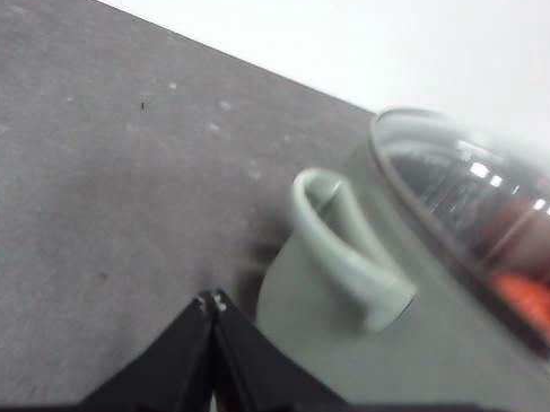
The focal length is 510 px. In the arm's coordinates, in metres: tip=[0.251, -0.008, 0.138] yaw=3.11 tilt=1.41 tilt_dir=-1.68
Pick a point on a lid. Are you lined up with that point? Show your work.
Lid: at (490, 206)
Going straight down, the gripper lands: below the image
Gap right in the image ≈ 0.202 m
Gap up in the image ≈ 0.190 m
Image right, in the arm's axes = (cos(yaw), sin(yaw)) = (cos(3.11), sin(3.11)) = (-1.000, 0.032)
Image up, in the arm's axes = (-sin(yaw), cos(yaw)) = (-0.032, -1.000)
Move = gap right · image right + gap up · image up = 0.202 · (-1.000, 0.032) + 0.190 · (-0.032, -1.000) = (-0.208, -0.184) m
New position = tip + move = (0.251, -0.008) + (-0.208, -0.184) = (0.043, -0.192) m
Distance to move = √((-0.208)² + (-0.184)²) = 0.278 m
Lined up (within 0.02 m)? 0.278 ≥ 0.02, so no
